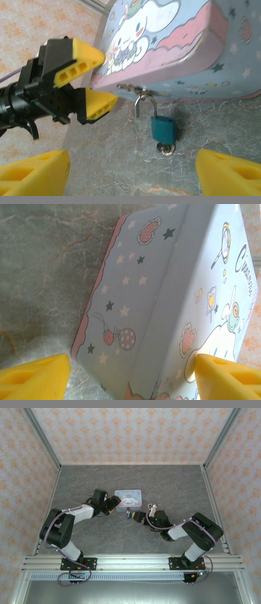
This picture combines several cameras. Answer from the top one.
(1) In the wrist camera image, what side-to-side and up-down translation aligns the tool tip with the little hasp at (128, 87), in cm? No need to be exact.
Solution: Adjust 0cm to the left and 2cm up.
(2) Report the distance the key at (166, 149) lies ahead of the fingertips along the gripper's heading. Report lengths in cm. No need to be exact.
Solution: Something like 6cm.
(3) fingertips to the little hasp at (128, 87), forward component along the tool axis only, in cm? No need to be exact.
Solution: Estimated 6cm.
